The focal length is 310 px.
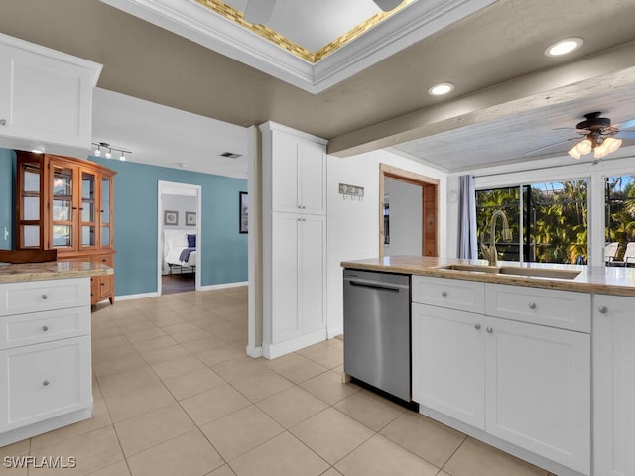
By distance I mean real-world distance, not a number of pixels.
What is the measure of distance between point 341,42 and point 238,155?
3.15 m

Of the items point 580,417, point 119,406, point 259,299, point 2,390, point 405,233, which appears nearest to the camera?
point 580,417

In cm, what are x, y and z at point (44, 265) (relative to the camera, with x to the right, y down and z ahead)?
(-191, 19, 216)

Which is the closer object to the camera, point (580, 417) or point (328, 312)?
point (580, 417)

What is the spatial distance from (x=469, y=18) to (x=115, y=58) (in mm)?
2010

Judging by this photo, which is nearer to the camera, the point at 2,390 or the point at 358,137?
the point at 2,390

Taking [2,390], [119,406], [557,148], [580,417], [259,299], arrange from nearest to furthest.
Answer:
[580,417], [2,390], [119,406], [259,299], [557,148]

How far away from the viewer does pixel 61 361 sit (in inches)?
70.5

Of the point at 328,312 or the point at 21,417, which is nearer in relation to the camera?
the point at 21,417

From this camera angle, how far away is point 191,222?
9.33 meters

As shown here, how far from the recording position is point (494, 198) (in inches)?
225

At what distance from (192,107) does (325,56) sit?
125 cm

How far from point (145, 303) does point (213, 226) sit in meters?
2.01

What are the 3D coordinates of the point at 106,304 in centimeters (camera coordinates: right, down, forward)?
(-336, 107, 491)

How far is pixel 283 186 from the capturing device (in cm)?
302

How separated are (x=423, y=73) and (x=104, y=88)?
2.28 meters

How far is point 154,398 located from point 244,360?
0.83 m

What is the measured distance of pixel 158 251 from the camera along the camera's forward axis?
217 inches

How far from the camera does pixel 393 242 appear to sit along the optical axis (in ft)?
21.4

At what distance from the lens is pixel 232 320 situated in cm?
414

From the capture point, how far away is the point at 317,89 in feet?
7.40

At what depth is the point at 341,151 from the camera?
332cm

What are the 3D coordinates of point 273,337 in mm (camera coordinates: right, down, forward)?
(-418, 945, 2918)
